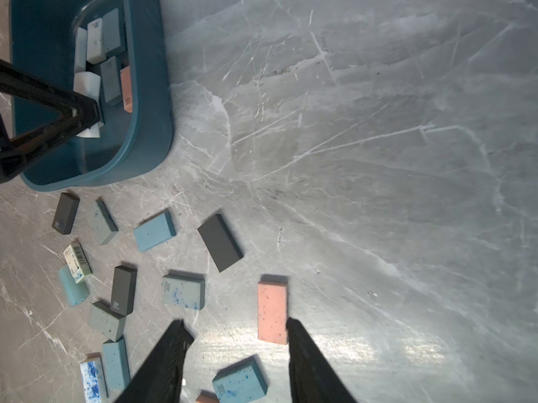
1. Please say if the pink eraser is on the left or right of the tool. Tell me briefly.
I'm going with right.
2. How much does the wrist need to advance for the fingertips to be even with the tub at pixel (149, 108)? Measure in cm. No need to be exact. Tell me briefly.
15 cm.
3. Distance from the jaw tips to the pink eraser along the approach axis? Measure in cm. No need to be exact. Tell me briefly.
Approx. 7 cm.
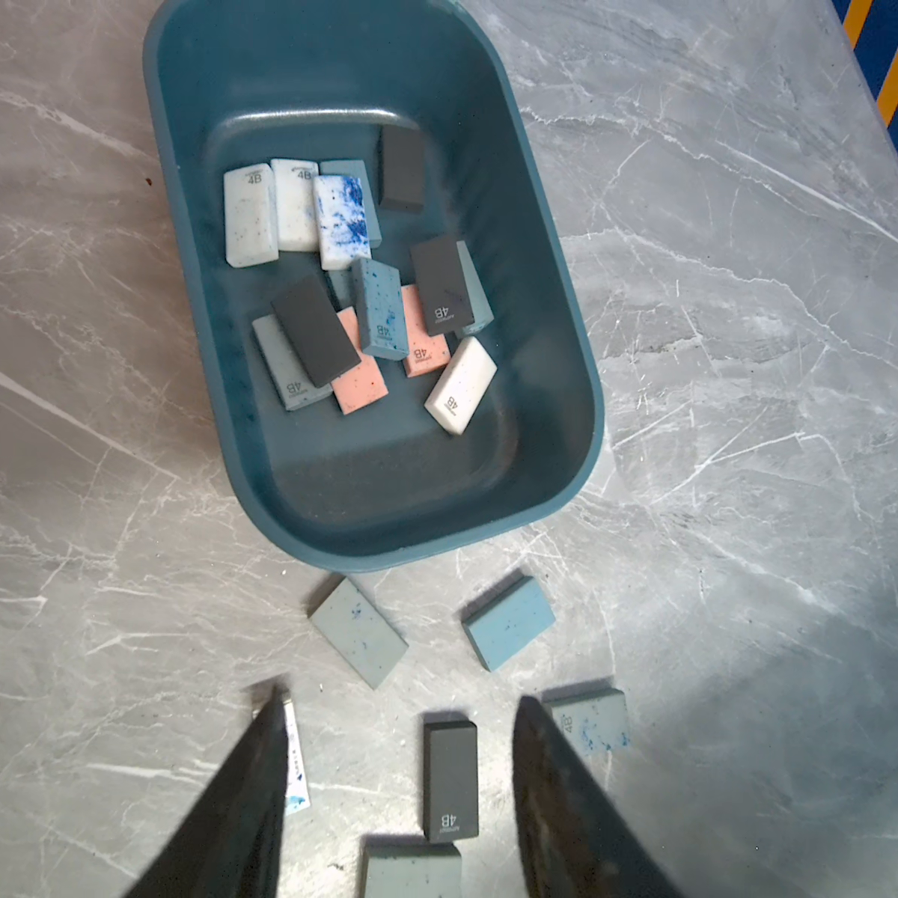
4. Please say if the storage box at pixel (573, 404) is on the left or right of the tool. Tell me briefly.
I'm going with right.
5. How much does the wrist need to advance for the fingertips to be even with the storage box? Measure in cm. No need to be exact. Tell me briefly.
16 cm.
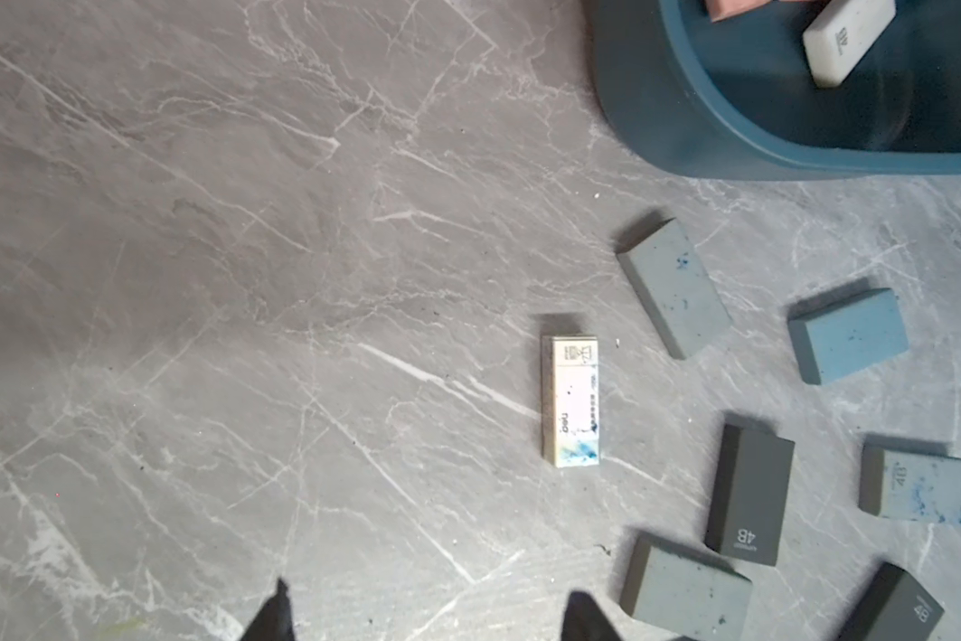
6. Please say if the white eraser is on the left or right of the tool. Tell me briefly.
I'm going with right.
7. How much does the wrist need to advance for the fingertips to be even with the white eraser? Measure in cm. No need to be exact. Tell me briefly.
11 cm.
